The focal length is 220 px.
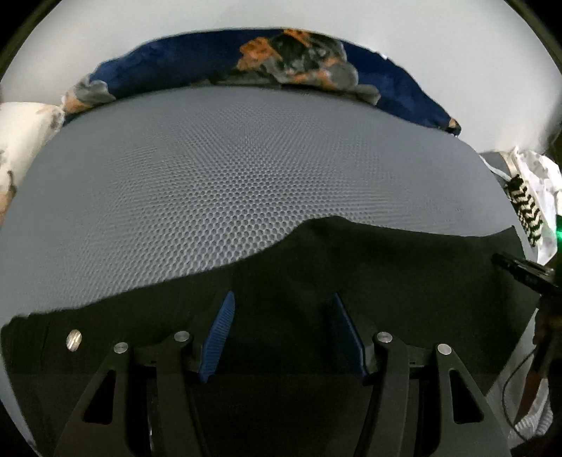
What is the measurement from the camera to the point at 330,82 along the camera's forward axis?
31.6 cm

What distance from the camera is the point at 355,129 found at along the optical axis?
0.30m

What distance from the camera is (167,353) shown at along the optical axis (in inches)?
2.41

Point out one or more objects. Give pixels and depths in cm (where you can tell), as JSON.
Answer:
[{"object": "white patterned pillow", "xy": [21, 140]}, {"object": "black pants", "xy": [351, 282], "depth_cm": 13.4}, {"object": "silver button", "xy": [74, 340]}, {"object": "striped cloth", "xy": [525, 206]}, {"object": "blue patterned blanket", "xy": [246, 63], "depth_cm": 27.6}]

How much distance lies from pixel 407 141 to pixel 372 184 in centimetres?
19.6

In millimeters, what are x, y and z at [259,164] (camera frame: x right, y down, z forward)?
(-23, -75, 213)

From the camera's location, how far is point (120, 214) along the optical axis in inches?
6.18

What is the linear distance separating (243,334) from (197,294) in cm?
3.9

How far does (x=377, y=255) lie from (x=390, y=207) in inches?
3.88

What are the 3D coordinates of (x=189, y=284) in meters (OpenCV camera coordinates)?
(-0.061, 0.031, 0.132)

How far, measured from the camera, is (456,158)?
361mm

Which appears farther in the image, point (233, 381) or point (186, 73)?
point (186, 73)

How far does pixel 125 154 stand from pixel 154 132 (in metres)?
0.05

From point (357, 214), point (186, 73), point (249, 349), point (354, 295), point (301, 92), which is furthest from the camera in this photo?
point (301, 92)

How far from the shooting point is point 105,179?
173mm

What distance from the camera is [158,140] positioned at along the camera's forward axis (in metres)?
0.21

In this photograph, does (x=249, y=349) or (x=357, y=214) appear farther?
(x=357, y=214)

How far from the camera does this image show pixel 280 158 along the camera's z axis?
0.22 m
